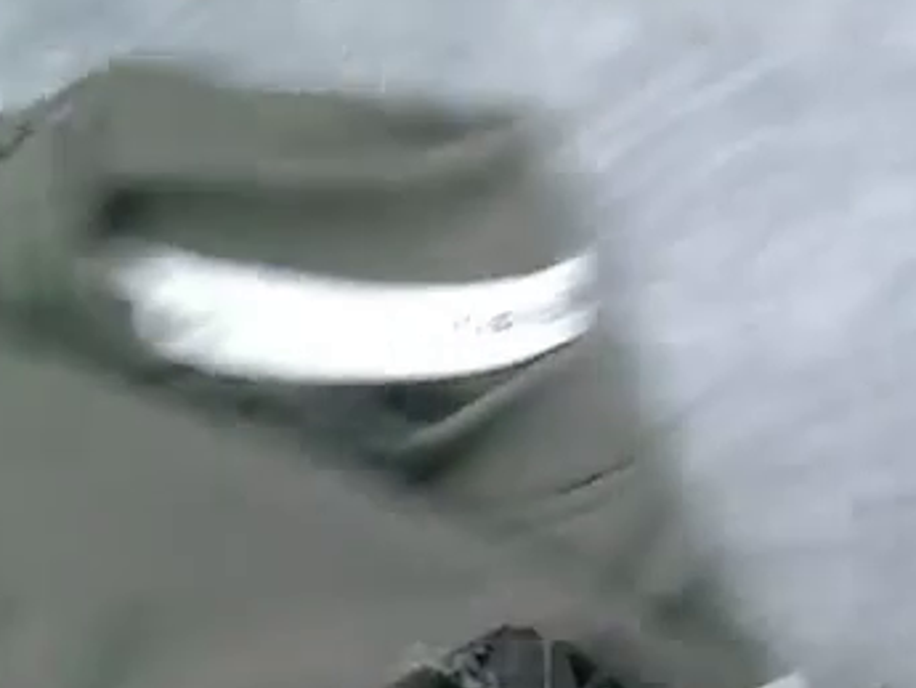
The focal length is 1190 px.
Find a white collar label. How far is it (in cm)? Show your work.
Pixel: (349, 322)
Endpoints: (130, 314), (592, 320)
Apparent size = √((592 - 130)² + (320 - 314)²) = 462 px
Actual size ≈ 5.7 cm
Distance from the camera = focal length · actual size / apparent size = 1190 · 5.7 / 462 = 14.7 cm
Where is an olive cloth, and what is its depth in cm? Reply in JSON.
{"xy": [94, 601], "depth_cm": 14.7}
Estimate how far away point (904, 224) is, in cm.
18.7
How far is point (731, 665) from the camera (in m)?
0.166
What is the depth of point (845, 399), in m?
0.184
